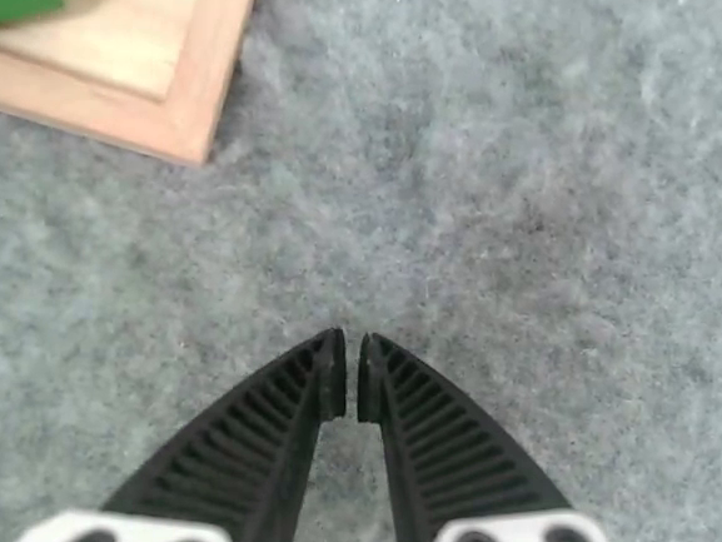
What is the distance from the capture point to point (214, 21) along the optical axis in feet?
0.41

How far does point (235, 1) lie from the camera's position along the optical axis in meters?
0.13

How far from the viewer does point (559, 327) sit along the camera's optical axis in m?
0.15

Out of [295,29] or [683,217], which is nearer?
[295,29]

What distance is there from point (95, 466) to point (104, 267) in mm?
43

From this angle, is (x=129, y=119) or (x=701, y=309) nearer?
(x=129, y=119)

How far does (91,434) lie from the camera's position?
0.414ft

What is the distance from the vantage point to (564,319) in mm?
151

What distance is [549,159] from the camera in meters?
0.15

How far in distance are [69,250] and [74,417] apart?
3.6cm

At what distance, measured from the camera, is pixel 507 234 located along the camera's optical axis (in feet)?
0.48

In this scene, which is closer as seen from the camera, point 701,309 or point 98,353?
point 98,353

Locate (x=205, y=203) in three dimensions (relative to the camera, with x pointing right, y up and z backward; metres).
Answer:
(-0.036, 0.016, -0.130)

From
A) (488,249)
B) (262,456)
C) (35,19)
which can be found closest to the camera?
(262,456)

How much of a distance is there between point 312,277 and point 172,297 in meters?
0.03

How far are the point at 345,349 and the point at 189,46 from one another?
0.255 feet

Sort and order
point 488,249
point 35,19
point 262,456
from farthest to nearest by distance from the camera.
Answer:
1. point 488,249
2. point 35,19
3. point 262,456

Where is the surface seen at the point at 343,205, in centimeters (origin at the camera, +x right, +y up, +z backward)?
(-0.4, 1.6, -13.7)

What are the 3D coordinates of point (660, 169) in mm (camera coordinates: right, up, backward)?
(83, 28, -157)

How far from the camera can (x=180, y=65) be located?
4.89 inches

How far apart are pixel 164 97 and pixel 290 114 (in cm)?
2.8

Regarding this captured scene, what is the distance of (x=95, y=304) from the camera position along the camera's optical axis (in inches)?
4.95

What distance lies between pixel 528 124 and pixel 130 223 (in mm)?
101
